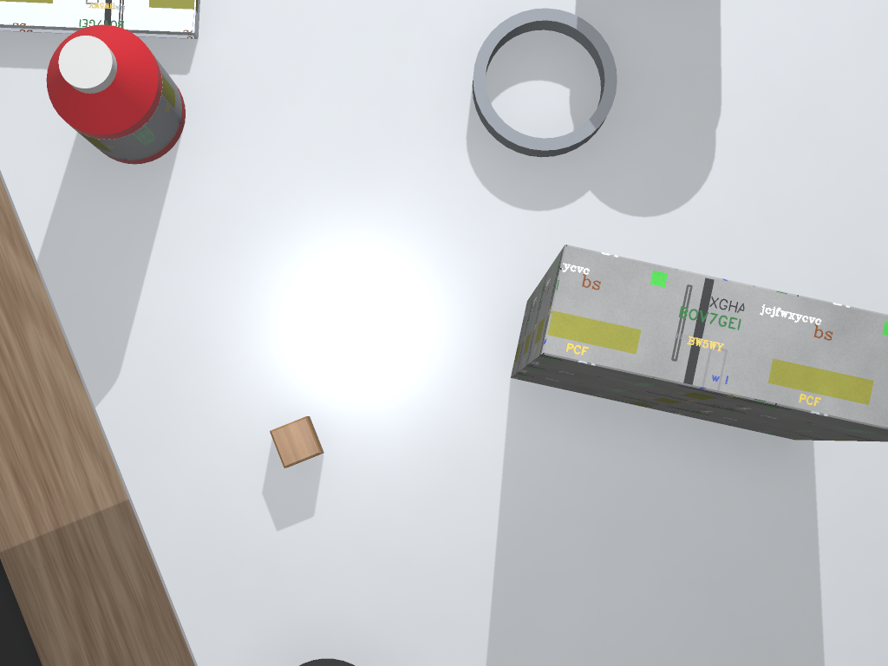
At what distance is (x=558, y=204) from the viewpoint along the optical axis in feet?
3.325

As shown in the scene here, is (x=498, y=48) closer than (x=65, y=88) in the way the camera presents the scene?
No

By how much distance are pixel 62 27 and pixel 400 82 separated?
0.721 feet

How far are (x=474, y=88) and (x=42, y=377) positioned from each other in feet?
3.545

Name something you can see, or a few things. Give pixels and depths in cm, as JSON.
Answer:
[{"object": "box", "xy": [706, 349], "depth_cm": 70.1}, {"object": "bottle", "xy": [116, 94], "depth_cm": 89.5}]

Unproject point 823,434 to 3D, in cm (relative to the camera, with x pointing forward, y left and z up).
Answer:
(86.5, -21.0, -5.6)

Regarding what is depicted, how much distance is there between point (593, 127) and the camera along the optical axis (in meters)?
0.992

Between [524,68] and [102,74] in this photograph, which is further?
[524,68]

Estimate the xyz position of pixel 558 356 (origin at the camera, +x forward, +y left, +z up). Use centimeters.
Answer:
(70.1, -5.1, -1.1)

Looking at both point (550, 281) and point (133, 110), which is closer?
point (550, 281)

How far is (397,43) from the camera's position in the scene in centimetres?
102.0

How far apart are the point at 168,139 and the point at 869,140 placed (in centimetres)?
45.2

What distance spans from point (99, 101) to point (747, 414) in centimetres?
40.4

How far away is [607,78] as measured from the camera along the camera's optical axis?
0.995 m

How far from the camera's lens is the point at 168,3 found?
3.293 ft

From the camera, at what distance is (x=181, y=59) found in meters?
1.019

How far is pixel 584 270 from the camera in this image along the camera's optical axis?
2.307 feet

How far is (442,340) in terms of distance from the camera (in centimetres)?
100.8
